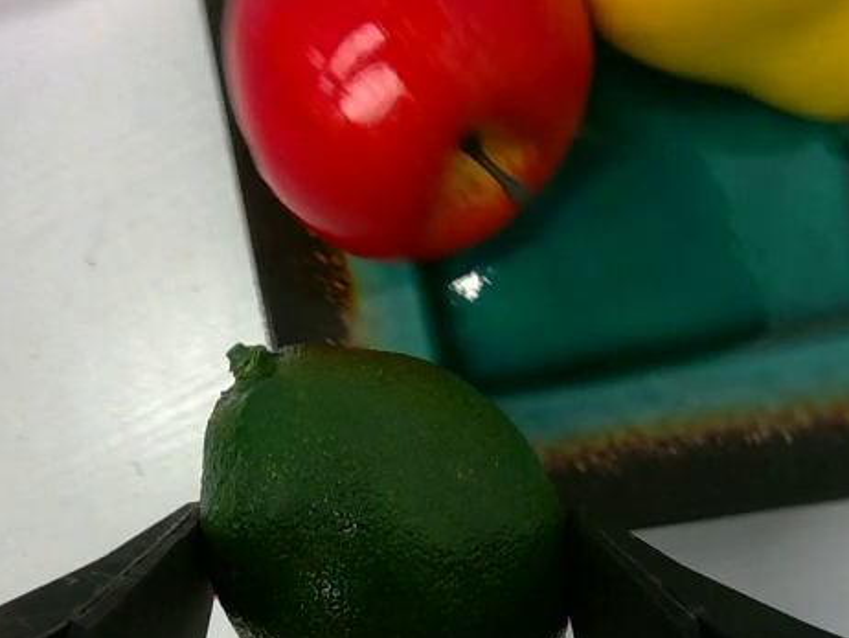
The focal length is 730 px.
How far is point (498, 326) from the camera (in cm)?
20.0
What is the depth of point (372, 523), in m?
0.115
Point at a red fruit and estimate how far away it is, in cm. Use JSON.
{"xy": [362, 83], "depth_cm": 14.0}
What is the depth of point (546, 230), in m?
0.197
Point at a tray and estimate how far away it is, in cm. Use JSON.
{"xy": [730, 319], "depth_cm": 19.0}
